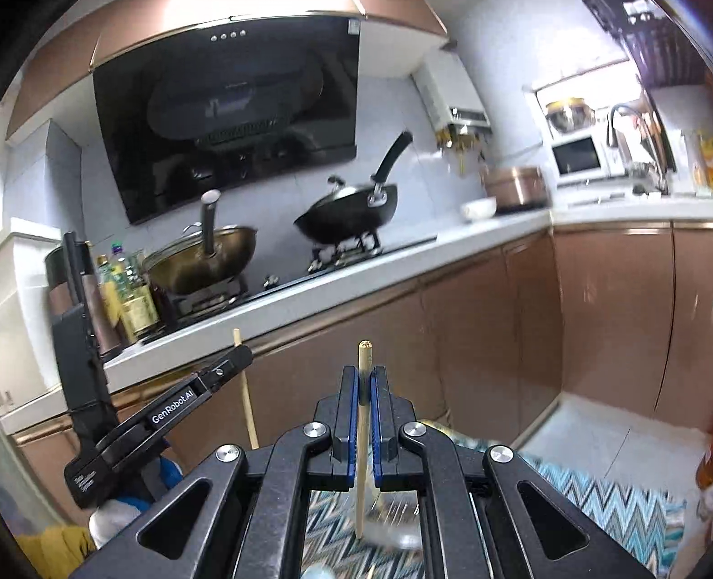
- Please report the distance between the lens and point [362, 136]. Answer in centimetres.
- about 109.8 centimetres
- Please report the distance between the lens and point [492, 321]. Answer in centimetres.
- about 63.5 centimetres
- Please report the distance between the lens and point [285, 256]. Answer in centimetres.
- about 100.0 centimetres
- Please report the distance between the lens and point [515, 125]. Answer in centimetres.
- about 115.0 centimetres
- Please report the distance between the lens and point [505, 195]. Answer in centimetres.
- about 111.8 centimetres
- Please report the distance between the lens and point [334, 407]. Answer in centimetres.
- about 9.4 centimetres
